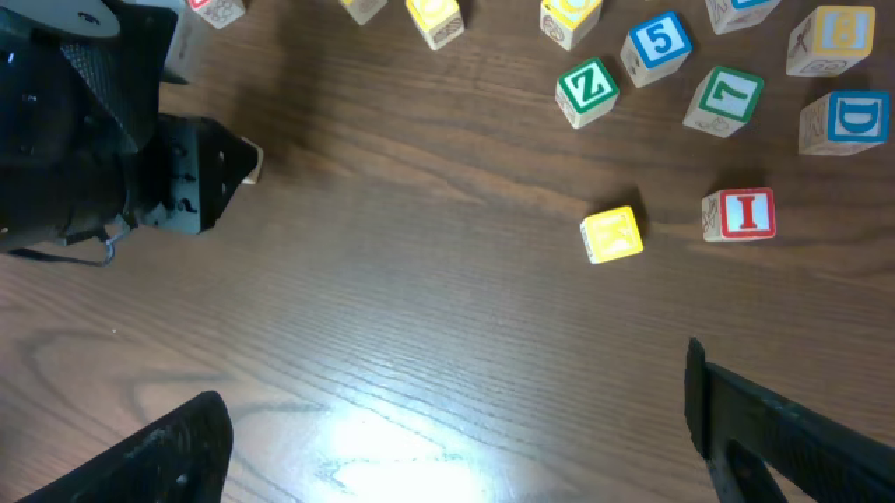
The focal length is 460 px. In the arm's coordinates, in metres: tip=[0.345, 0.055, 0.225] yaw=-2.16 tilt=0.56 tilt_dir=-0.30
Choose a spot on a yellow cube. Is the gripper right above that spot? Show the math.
Yellow cube: at (610, 232)
Where the gripper would land: (502, 333)
Error right in the image ≈ 0.070 m
Error up in the image ≈ 0.067 m
Image right, in the arm's axes = (cos(yaw), sin(yaw)) = (cos(-2.16), sin(-2.16)) = (-0.556, -0.831)
Image up, in the arm's axes = (-sin(yaw), cos(yaw)) = (0.831, -0.556)
Move = error right × image right + error up × image up = 0.070 × (-0.556, -0.831) + 0.067 × (0.831, -0.556) = (0.017, -0.095) m
New position = tip + move = (0.345, 0.055) + (0.017, -0.095) = (0.362, -0.040) m
Length of the move = √(0.017² + (-0.095)²) = 0.097 m
Lined up (within 0.02 m)? 0.097 ≥ 0.02, so no
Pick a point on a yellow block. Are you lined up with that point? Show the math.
Yellow block: at (846, 23)
Where the gripper would land: (502, 333)
Error right in the image ≈ 0.207 m
Error up in the image ≈ 0.189 m
Image right, in the arm's axes = (cos(yaw), sin(yaw)) = (cos(-2.16), sin(-2.16)) = (-0.556, -0.831)
Image up, in the arm's axes = (-sin(yaw), cos(yaw)) = (0.831, -0.556)
Move = error right × image right + error up × image up = 0.207 × (-0.556, -0.831) + 0.189 × (0.831, -0.556) = (0.042, -0.277) m
New position = tip + move = (0.345, 0.055) + (0.042, -0.277) = (0.387, -0.222) m
Length of the move = √(0.042² + (-0.277)²) = 0.280 m
Lined up (within 0.02 m)? 0.280 ≥ 0.02, so no
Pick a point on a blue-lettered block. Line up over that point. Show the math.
Blue-lettered block: at (657, 49)
Where the gripper would land: (502, 333)
Error right in the image ≈ 0.101 m
Error up in the image ≈ 0.183 m
Image right, in the arm's axes = (cos(yaw), sin(yaw)) = (cos(-2.16), sin(-2.16)) = (-0.556, -0.831)
Image up, in the arm's axes = (-sin(yaw), cos(yaw)) = (0.831, -0.556)
Move = error right × image right + error up × image up = 0.101 × (-0.556, -0.831) + 0.183 × (0.831, -0.556) = (0.096, -0.186) m
New position = tip + move = (0.345, 0.055) + (0.096, -0.186) = (0.441, -0.131) m
Length of the move = √(0.096² + (-0.186)²) = 0.209 m
Lined up to begin with (within 0.02 m)? 0.209 ≥ 0.02, so no
